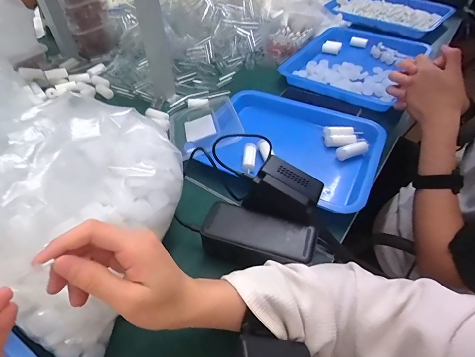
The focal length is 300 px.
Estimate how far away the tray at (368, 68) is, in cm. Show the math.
Edge pixels: (278, 71), (430, 47)
True size ≈ 35.9 cm
Apparent size = √((430 − 278)² + (71 − 47)²) = 154 px
Distance from the camera = focal length × true size ÷ apparent size = 300 × 35.9 ÷ 154 = 69.9 cm
